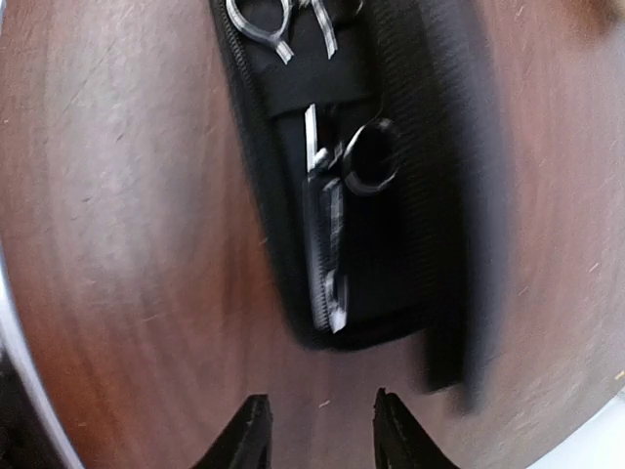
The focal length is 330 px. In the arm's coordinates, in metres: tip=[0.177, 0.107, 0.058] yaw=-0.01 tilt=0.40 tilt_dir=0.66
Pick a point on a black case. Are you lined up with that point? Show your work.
Black case: pixel (391, 225)
Where the gripper would land: (285, 339)
Error right in the picture ~ 0.047 m
Error up in the picture ~ 0.048 m
Picture right, in the arm's axes = (cos(yaw), sin(yaw)) = (cos(-0.01), sin(-0.01)) = (1.000, -0.010)
Picture up, in the arm's axes = (-sin(yaw), cos(yaw)) = (0.010, 1.000)
Move = error right * picture right + error up * picture up = 0.047 * (1.000, -0.010) + 0.048 * (0.010, 1.000) = (0.047, 0.048) m
New position = tip + move = (0.177, 0.107) + (0.047, 0.048) = (0.224, 0.155) m
Length of the move = sqrt(0.047**2 + 0.048**2) = 0.067 m
Lined up (within 0.02 m)? 0.067 >= 0.02, so no
